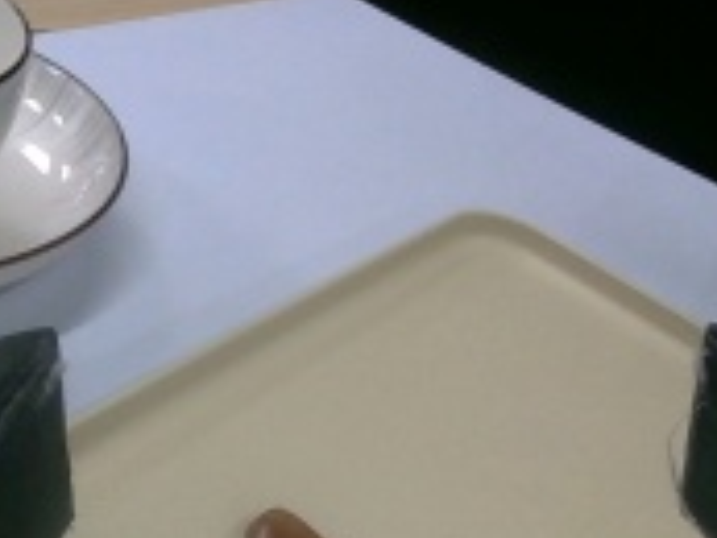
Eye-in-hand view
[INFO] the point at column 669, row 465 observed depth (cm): 32.4
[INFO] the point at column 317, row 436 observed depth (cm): 27.1
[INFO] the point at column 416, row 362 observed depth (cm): 32.1
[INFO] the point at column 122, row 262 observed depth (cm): 31.4
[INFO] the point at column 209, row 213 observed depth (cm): 36.1
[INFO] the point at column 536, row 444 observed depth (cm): 30.7
